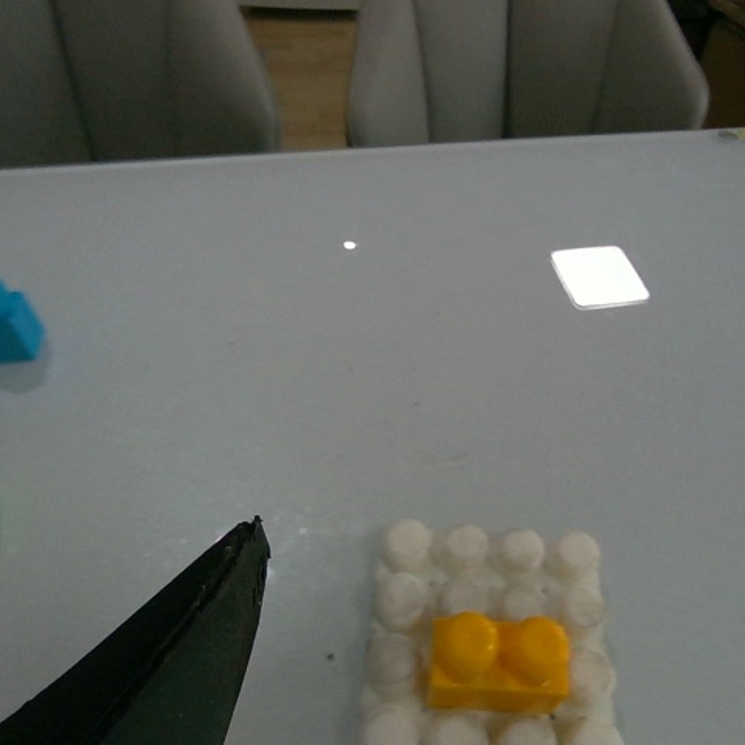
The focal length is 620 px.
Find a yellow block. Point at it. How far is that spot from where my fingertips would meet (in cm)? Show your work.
Where the fingertips would meet: at (499, 512), depth ~ 10.2 cm
Yellow block: at (495, 666), depth ~ 27.6 cm
Forward = object depth - fingertip depth = 27.6 - 10.2 = 17.4 cm
Right of the fingertips ~ 1.4 cm
Down from the fingertips ~ 10.6 cm
Distance = sqrt(forward**2 + right**2 + down**2) = sqrt(17.4**2 + 1.4**2 + 10.6**2) = 20.4 cm
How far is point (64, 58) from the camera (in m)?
0.72
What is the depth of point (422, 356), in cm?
47.9
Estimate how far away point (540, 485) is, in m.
0.40
